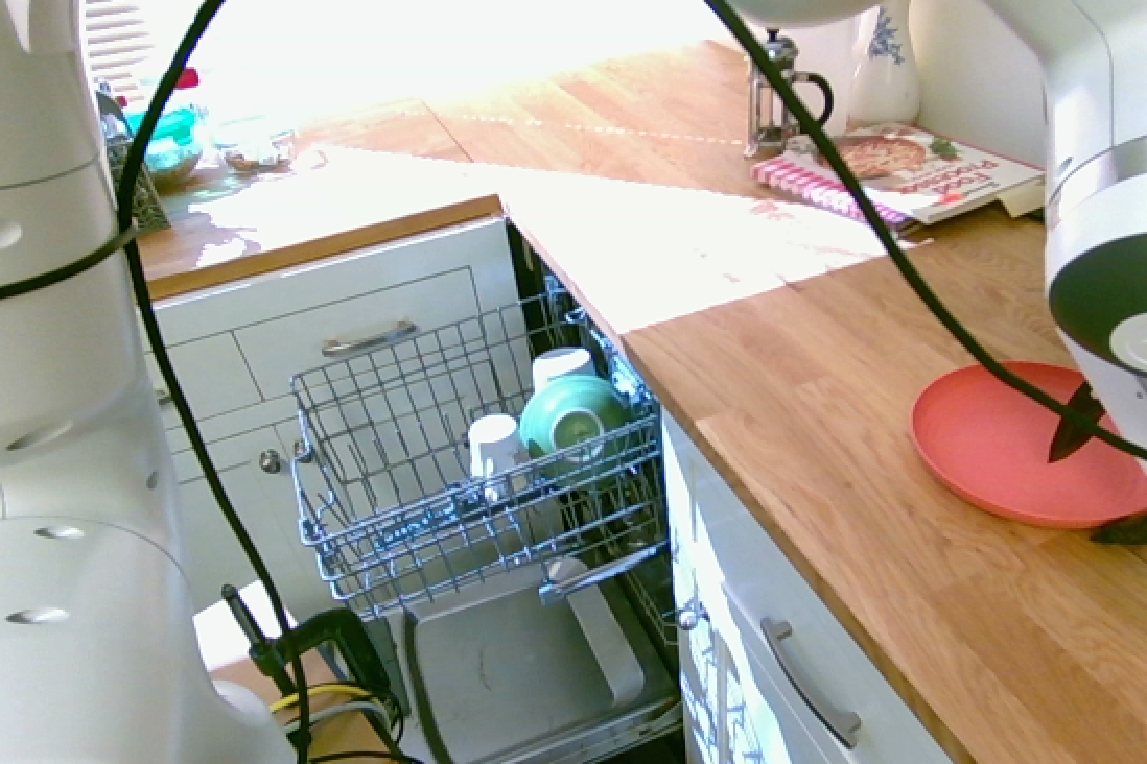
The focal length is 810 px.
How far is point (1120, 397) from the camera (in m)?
0.49
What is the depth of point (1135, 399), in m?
0.48
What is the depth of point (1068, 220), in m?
0.34
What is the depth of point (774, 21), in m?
0.25
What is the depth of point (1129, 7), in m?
0.34
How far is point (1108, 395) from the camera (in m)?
0.50
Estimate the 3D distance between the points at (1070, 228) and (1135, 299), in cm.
4.0
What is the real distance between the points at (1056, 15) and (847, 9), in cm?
16.3
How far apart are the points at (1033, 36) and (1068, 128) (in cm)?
4.4
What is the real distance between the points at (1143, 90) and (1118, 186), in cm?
4.8
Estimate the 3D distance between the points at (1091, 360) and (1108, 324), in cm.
19.4
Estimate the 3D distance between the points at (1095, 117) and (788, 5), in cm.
18.4
